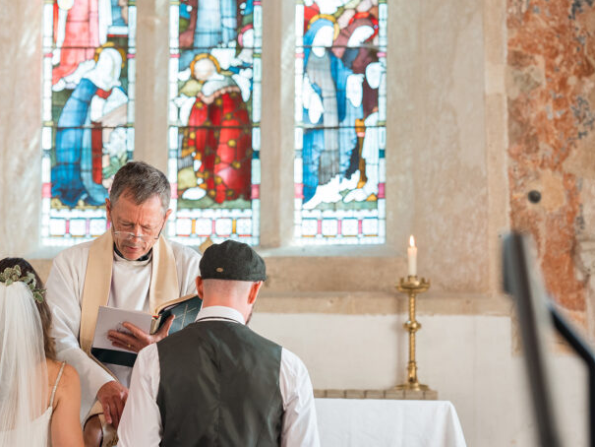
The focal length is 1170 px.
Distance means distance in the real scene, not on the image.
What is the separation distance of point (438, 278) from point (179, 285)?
346 centimetres

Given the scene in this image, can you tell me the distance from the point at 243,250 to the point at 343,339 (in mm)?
4065

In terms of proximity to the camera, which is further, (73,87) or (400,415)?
(73,87)

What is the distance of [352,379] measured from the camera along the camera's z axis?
720 centimetres

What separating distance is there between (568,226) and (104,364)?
154 inches

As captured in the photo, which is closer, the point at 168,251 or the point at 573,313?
the point at 168,251

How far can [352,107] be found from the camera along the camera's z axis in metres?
8.29

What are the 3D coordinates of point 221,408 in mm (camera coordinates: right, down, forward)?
(-201, 490, 3101)

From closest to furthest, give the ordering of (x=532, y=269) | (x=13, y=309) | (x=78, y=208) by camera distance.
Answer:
(x=532, y=269)
(x=13, y=309)
(x=78, y=208)

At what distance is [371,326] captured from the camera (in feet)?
23.8

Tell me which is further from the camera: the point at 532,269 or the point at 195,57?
the point at 195,57

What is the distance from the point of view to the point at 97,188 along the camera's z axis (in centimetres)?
826

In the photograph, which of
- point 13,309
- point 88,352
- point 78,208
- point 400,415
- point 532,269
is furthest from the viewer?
point 78,208

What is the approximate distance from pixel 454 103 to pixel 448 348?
1.62 meters

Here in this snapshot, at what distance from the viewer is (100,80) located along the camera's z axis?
331 inches

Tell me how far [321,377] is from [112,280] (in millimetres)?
3047

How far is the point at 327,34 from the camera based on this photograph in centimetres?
841

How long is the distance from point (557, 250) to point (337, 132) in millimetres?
1859

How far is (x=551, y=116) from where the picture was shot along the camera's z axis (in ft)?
24.1

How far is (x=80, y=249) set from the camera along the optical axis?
440 centimetres

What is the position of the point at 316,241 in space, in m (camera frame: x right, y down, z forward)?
(0.13, 0.13, 8.10)

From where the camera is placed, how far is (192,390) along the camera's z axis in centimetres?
311

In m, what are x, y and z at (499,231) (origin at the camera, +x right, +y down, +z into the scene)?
(1.24, 0.05, 7.26)
